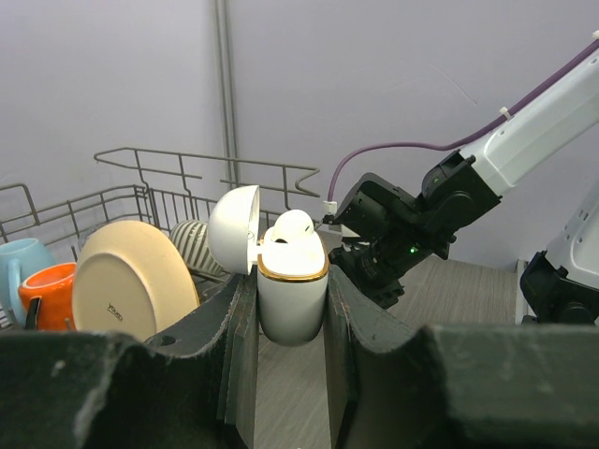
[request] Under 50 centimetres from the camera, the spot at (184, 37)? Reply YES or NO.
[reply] NO
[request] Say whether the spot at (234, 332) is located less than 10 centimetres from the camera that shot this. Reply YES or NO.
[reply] YES
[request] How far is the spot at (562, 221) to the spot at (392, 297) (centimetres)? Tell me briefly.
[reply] Roughly 42.6 centimetres.
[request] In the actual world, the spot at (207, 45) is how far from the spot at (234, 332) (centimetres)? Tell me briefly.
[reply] About 92.8 centimetres apart.
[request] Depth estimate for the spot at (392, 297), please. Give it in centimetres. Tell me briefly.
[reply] That's 50.0 centimetres.
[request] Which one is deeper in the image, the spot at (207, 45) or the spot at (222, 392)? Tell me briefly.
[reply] the spot at (207, 45)
